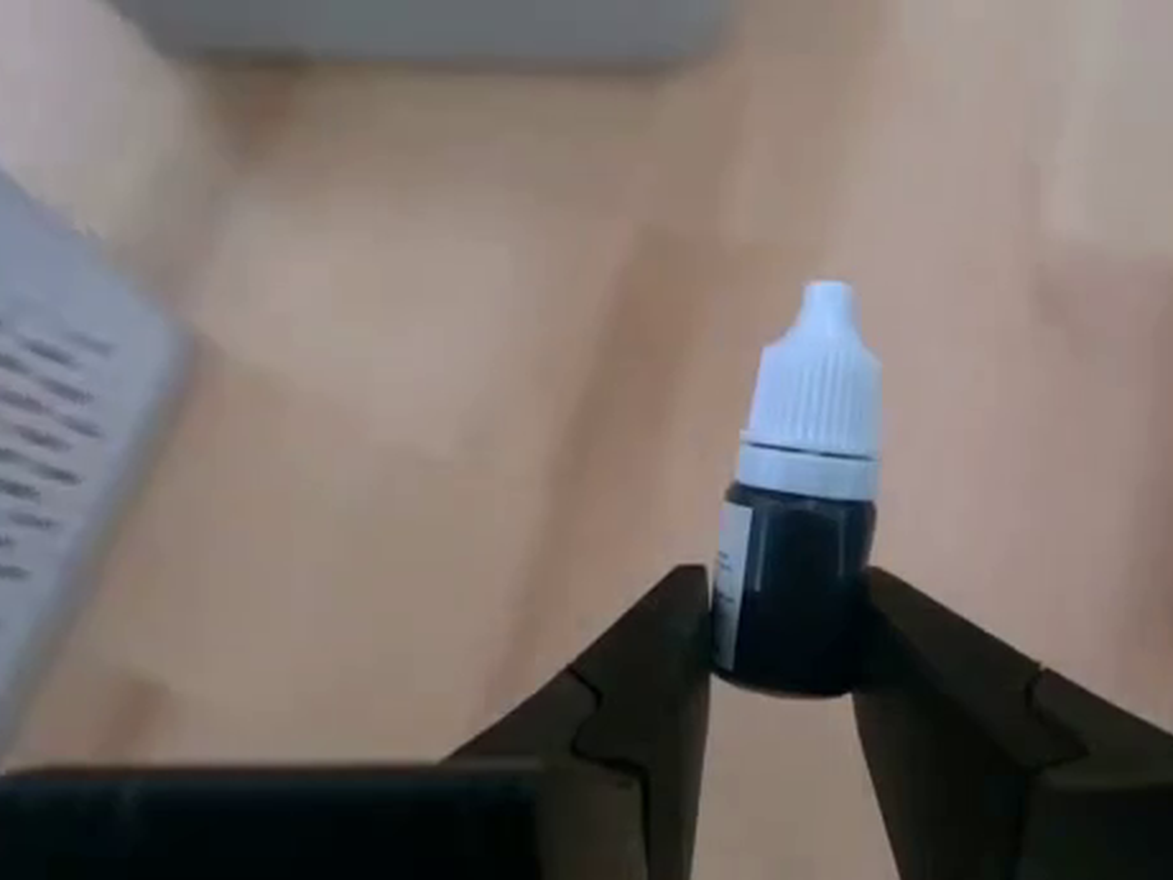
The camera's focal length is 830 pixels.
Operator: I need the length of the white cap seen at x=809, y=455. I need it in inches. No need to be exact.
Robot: Maybe 1 inch.
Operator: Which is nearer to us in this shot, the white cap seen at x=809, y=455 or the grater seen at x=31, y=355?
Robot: It's the white cap.
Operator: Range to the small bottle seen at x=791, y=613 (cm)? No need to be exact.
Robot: That's 9 centimeters.
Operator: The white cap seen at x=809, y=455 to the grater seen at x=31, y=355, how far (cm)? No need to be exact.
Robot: Roughly 16 centimeters in a straight line.
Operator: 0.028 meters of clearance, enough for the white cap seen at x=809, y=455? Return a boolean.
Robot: True
